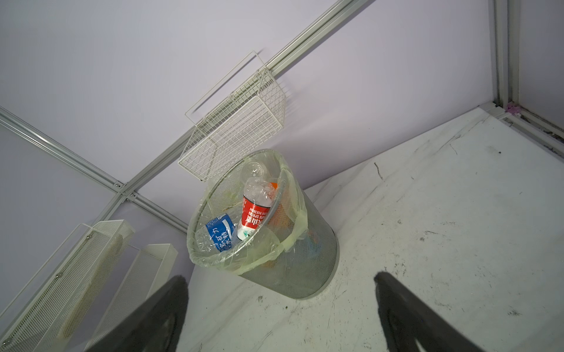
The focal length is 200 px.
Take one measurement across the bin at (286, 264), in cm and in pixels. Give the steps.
Real size ≈ 35.7 cm
Edge pixels: (204, 196), (337, 243)
Apparent size = √((337 - 204)² + (243 - 196)²) = 141 px
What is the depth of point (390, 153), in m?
0.592
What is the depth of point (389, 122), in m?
0.573
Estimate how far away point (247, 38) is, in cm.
45.2
